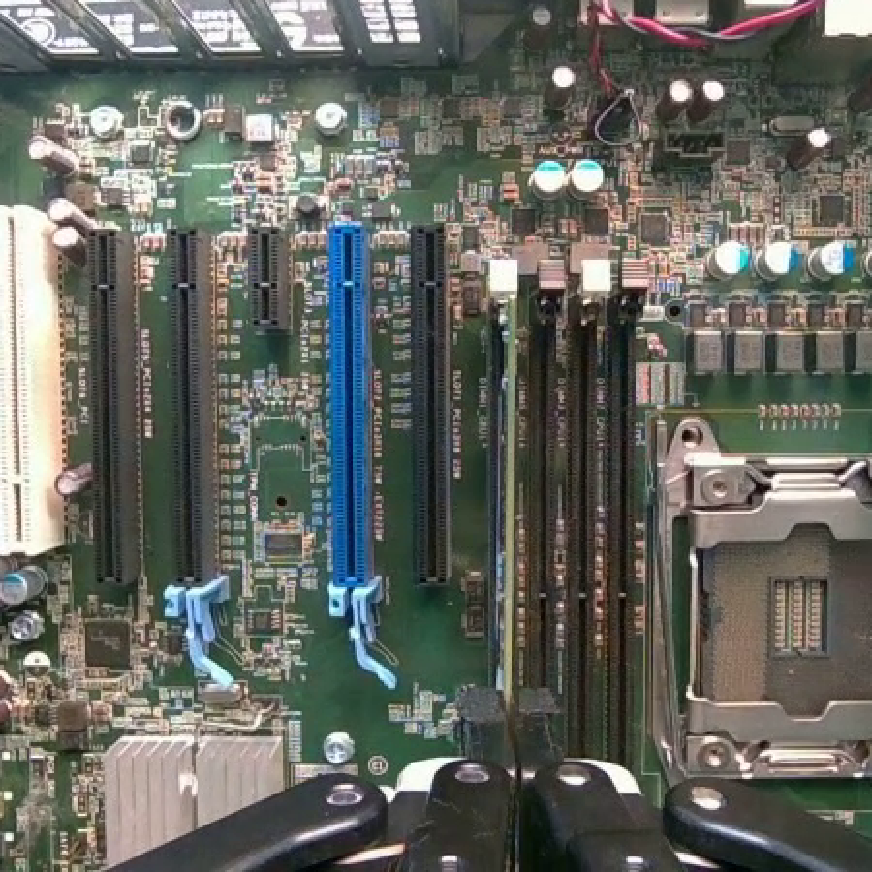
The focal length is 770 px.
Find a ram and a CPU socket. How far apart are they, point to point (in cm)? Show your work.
Ram: at (497, 504), depth ≈ 19.9 cm
CPU socket: at (803, 603), depth ≈ 20.0 cm
Difference in the image plane ≈ 8.5 cm
Depth difference = 20.0 − 19.9 = 0.1 cm
Total distance = √(difference in the image plane² + depth difference²) = √(8.5² + 0.1²) = 8.5 cm
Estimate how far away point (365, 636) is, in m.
0.193
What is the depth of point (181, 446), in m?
0.196
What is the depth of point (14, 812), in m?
0.205
